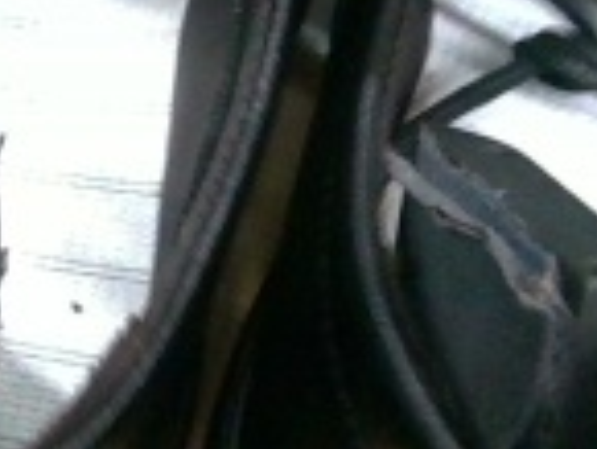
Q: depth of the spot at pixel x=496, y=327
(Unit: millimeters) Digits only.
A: 85
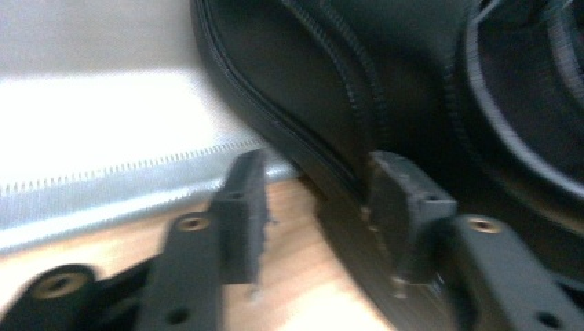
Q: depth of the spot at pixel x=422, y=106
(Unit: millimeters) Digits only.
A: 86
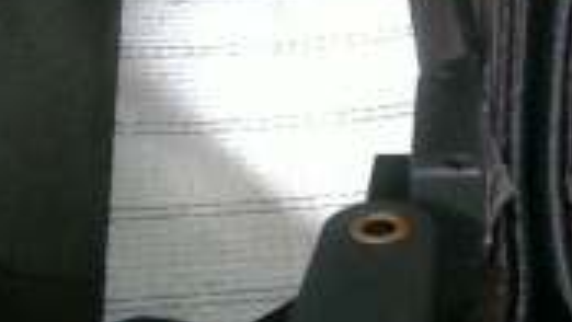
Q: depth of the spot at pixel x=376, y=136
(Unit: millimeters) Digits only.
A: 157
